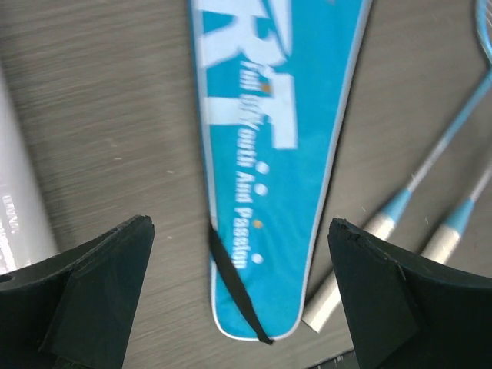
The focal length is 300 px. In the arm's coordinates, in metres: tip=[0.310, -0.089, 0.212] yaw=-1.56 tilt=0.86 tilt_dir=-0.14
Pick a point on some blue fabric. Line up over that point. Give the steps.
Blue fabric: pixel (275, 59)
Where the gripper would land: (213, 199)
Error right in the image ≈ 0.069 m
Error up in the image ≈ 0.152 m
Image right, in the arm's axes = (cos(yaw), sin(yaw)) = (cos(-1.56), sin(-1.56)) = (0.011, -1.000)
Image up, in the arm's axes = (-sin(yaw), cos(yaw)) = (1.000, 0.011)
Move = error right × image right + error up × image up = 0.069 × (0.011, -1.000) + 0.152 × (1.000, 0.011) = (0.153, -0.067) m
Goal = tip + move = (0.310, -0.089) + (0.153, -0.067) = (0.463, -0.156) m
Distance to move = √(0.153² + (-0.067)²) = 0.167 m
Lined up before the move (within 0.02 m)? 0.167 ≥ 0.02, so no
